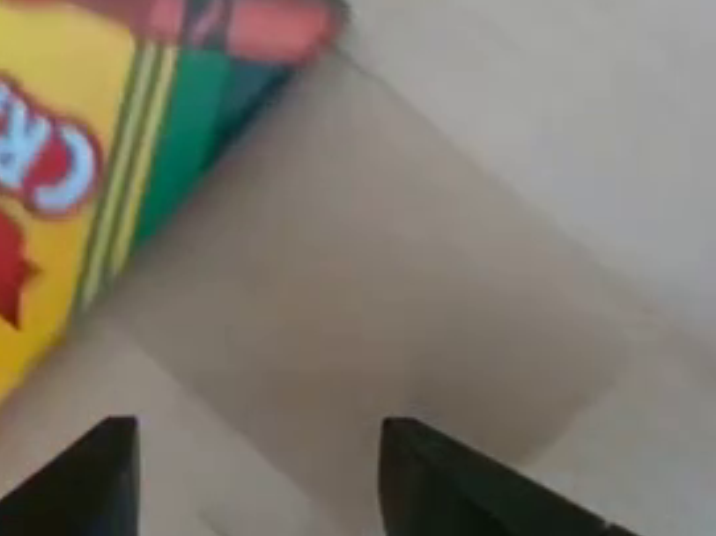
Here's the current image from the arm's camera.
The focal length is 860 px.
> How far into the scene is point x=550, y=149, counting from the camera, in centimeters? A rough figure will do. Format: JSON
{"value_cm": 11}
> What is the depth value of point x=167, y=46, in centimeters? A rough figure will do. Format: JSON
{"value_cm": 11}
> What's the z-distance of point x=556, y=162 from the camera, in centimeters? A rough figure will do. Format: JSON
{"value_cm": 12}
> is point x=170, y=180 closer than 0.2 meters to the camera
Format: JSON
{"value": true}
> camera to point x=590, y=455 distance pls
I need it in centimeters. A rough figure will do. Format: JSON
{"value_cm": 12}
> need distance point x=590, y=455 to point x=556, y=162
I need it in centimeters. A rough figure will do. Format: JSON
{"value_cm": 4}
